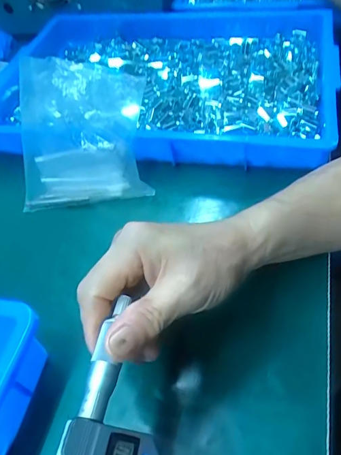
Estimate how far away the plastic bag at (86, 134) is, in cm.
40.8
